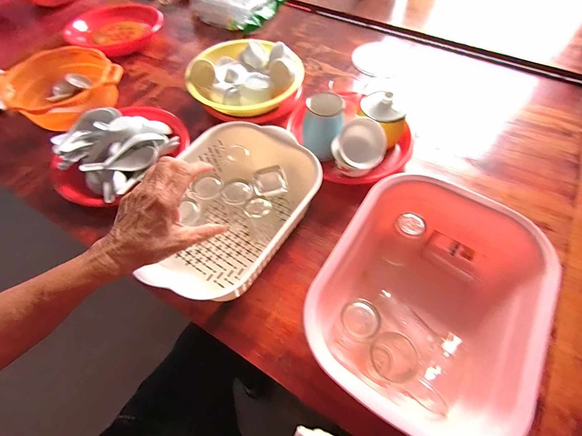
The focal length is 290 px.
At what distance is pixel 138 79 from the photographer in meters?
0.749

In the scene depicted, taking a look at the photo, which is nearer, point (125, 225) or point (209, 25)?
point (125, 225)

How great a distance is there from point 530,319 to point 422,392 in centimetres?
15.7

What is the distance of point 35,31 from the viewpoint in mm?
950

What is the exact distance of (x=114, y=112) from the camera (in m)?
0.580

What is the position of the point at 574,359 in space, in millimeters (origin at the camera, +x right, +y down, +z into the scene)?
(382, 191, 392)

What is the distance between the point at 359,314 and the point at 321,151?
12.19 inches

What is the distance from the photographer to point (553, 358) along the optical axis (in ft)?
1.290

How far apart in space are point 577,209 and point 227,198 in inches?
24.03

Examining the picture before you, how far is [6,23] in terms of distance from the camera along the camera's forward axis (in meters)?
0.917

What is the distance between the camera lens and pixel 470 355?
1.219 feet

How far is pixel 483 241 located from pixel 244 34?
0.796m

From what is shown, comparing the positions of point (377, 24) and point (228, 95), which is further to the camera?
point (377, 24)

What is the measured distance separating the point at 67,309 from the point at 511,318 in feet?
1.631

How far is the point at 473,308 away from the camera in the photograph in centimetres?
42.6

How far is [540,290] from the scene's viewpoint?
0.335 metres

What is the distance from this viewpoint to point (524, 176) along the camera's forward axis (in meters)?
0.548

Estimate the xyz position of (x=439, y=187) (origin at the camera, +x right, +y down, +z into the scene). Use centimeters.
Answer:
(21.8, -4.5, 42.6)

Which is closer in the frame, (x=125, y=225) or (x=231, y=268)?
(x=125, y=225)

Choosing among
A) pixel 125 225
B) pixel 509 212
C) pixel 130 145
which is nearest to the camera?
pixel 125 225

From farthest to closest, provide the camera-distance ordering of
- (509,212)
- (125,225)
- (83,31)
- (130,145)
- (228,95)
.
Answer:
(83,31) > (228,95) > (130,145) > (509,212) > (125,225)

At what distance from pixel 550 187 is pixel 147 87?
0.903 m

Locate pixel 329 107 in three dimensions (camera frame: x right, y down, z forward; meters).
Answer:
(0.068, -0.194, 0.508)
